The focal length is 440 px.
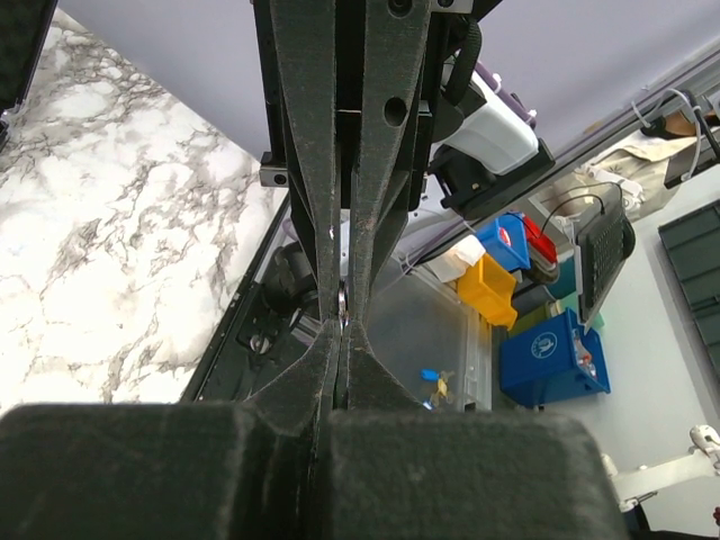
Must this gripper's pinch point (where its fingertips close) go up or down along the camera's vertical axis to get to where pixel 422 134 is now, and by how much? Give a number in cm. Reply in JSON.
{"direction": "up", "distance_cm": 7.9}

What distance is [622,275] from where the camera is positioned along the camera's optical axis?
8.621 feet

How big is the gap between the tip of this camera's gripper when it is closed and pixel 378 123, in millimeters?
72

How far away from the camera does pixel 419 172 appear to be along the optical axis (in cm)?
20.2

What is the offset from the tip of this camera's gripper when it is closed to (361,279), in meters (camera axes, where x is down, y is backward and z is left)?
(-0.017, -0.004, -0.006)

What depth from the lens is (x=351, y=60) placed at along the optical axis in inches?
5.95

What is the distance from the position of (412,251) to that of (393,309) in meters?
0.15

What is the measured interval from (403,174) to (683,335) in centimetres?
253.0

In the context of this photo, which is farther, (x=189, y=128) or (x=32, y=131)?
(x=189, y=128)

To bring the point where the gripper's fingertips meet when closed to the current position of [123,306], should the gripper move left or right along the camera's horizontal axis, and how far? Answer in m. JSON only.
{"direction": "left", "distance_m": 0.301}

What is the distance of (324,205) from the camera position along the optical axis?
0.15m

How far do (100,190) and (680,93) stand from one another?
77.5 centimetres

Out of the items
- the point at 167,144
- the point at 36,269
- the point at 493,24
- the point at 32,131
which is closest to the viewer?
the point at 36,269

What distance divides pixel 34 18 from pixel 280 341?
50.1 centimetres

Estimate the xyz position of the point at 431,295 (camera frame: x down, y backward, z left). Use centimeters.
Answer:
(4.6, -101.5, -15.7)

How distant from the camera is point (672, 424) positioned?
198.7 cm

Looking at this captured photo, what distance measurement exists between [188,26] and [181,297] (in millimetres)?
455

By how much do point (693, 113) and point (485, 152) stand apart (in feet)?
0.96

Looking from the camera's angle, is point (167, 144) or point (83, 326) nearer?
point (83, 326)

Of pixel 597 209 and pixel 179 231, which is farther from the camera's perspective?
pixel 597 209

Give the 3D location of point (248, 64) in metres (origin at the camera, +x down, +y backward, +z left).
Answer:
(-0.362, -0.752, 0.198)

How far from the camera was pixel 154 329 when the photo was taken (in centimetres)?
57.4

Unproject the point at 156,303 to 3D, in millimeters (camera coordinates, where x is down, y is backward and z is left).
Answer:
(37, -590, 278)

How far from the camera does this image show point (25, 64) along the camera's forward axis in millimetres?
515

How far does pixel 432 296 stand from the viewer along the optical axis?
1012mm

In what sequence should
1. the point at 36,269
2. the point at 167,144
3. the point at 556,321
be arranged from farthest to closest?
1. the point at 556,321
2. the point at 167,144
3. the point at 36,269

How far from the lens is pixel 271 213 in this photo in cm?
80.4
